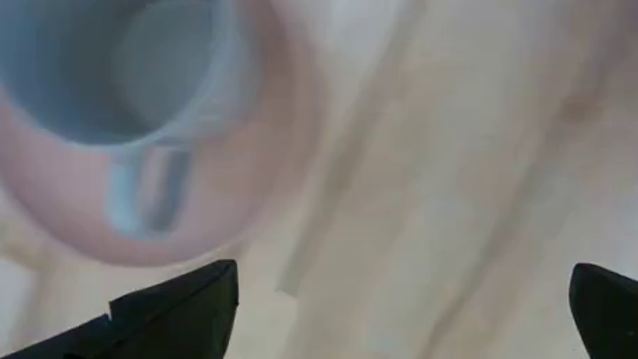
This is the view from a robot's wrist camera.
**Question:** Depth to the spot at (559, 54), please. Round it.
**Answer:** around 0.26m

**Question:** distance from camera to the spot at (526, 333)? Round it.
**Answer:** around 0.28m

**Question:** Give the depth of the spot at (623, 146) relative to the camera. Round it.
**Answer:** around 0.26m

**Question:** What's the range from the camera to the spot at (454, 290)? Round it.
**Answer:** around 0.28m

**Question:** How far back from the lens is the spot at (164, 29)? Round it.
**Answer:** around 0.29m

